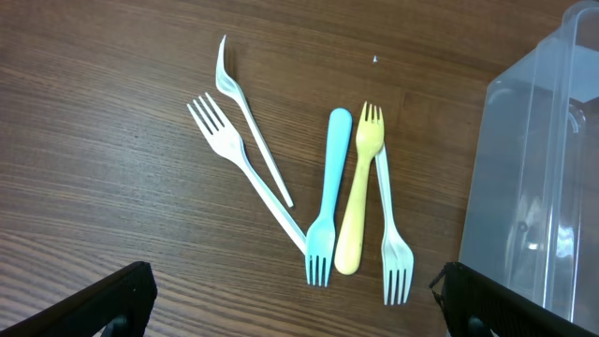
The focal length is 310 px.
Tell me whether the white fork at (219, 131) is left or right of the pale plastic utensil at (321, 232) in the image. left
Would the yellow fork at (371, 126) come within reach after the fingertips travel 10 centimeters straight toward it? no
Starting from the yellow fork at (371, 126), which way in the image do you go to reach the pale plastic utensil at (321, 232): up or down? down
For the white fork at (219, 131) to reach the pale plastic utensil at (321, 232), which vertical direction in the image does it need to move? down
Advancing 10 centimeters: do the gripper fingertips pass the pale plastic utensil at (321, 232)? no
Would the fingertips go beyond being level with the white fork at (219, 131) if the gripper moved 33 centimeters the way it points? yes
